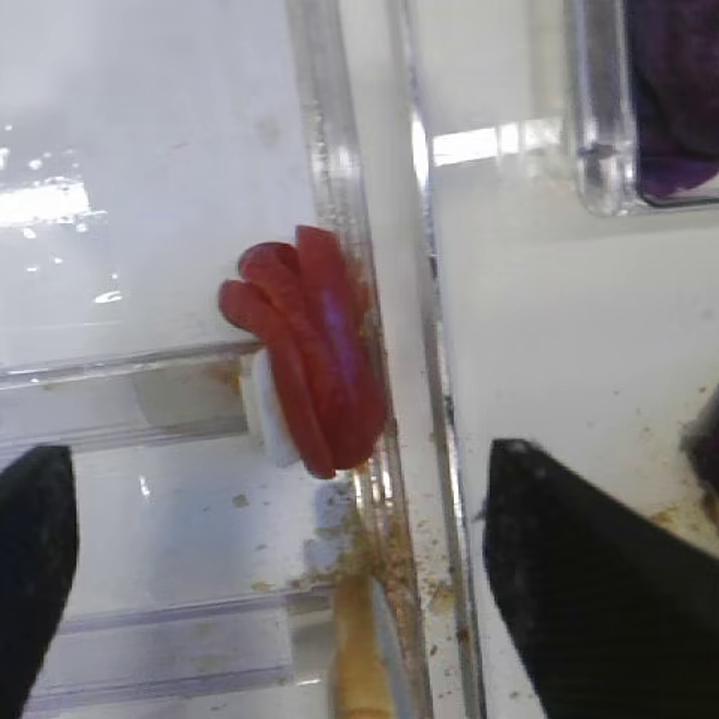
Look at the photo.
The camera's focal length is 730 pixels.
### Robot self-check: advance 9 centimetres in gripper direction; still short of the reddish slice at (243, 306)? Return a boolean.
True

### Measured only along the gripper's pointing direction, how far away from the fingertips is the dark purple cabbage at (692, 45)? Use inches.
Approximately 6.1 inches

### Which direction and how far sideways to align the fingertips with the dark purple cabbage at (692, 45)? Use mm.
Right 137 millimetres

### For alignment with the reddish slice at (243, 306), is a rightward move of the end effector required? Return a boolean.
False

